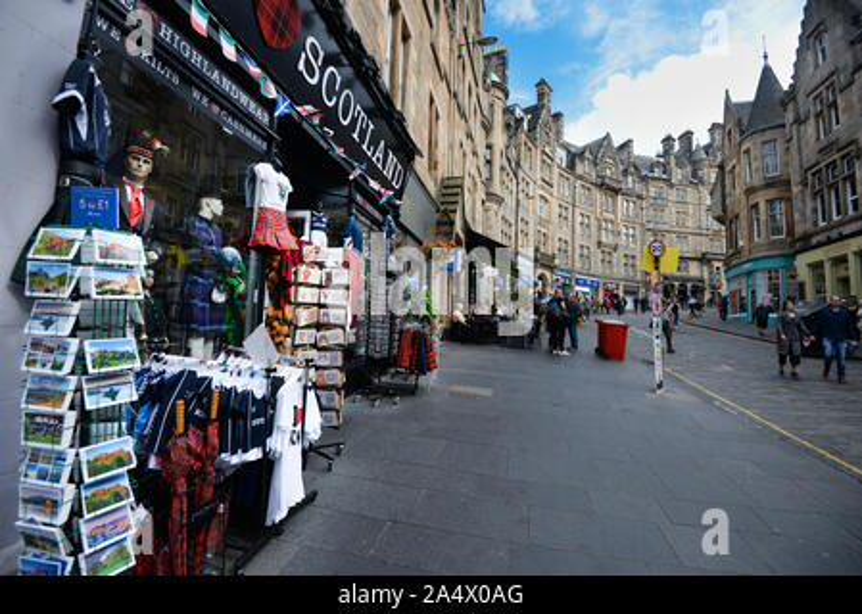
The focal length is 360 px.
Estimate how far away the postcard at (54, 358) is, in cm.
163.4
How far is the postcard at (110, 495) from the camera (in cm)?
168.1
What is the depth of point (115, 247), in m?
1.770
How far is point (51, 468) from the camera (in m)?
1.599
